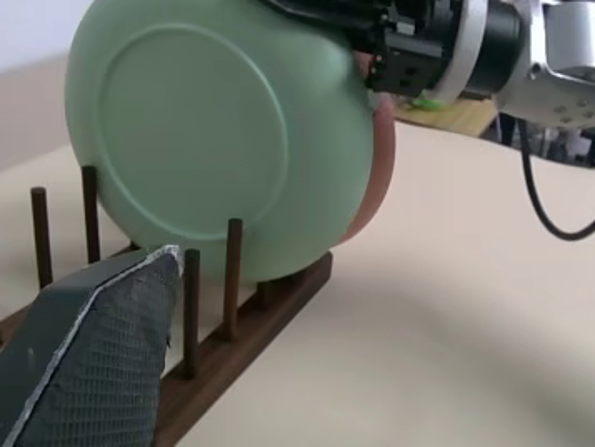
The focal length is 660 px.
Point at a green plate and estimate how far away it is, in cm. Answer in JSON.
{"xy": [215, 110], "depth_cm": 33.9}
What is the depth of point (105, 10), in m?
0.340
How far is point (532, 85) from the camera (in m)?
0.333
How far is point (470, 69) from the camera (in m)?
0.329
